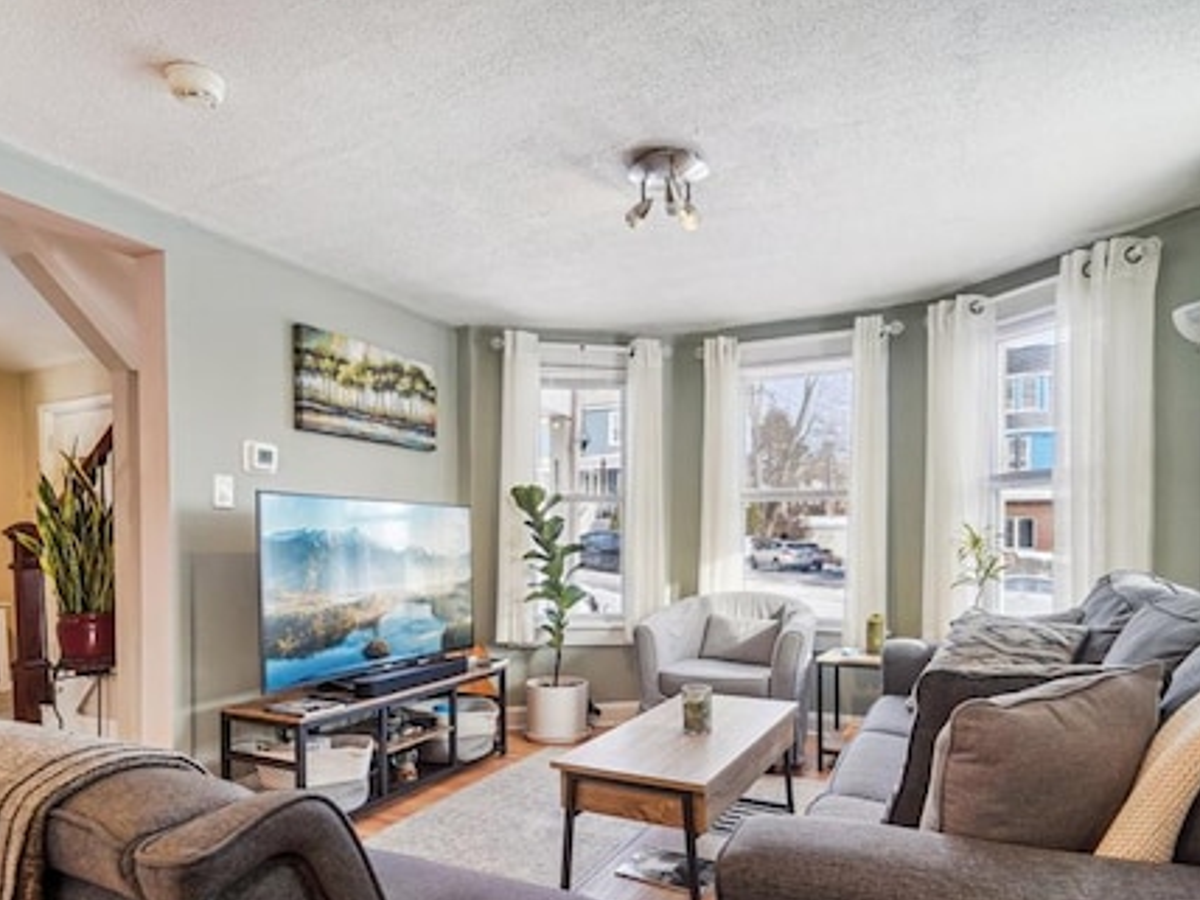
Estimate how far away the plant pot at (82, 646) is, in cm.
303.3
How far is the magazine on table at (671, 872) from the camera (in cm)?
238.6
